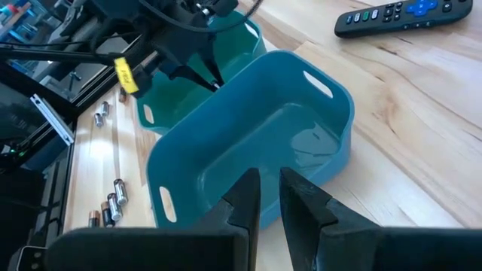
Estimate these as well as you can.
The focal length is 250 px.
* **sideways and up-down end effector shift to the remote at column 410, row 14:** Right: 181 millimeters and up: 92 millimeters.
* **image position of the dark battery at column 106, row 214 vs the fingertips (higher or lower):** Lower.
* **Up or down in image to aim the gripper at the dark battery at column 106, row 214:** Down.
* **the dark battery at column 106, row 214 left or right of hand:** Left.
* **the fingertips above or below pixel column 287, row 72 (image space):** Below.
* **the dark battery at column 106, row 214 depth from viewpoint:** 380 millimeters.
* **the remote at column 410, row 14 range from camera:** 280 millimeters.
